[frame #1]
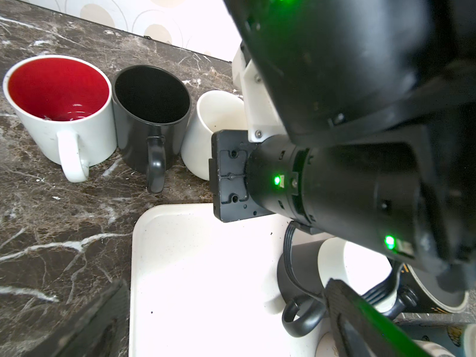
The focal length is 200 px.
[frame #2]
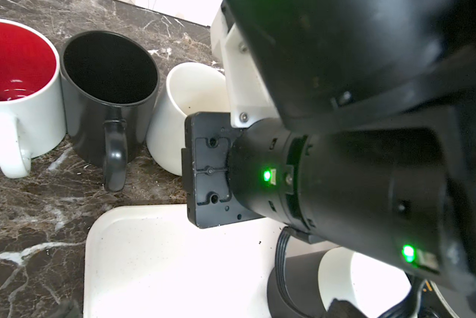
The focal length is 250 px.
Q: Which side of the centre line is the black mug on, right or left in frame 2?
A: Left.
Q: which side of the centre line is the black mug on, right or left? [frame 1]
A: Left.
